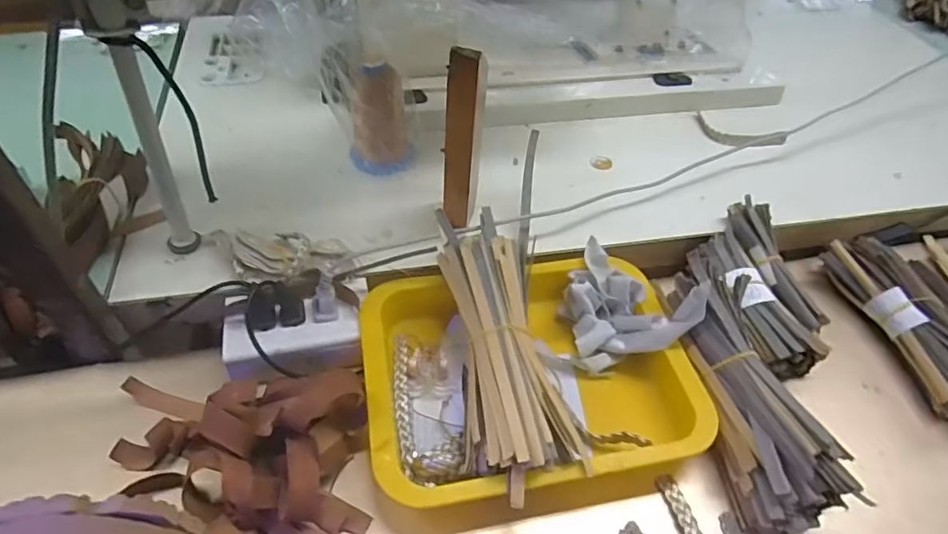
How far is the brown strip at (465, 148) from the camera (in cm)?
48.5
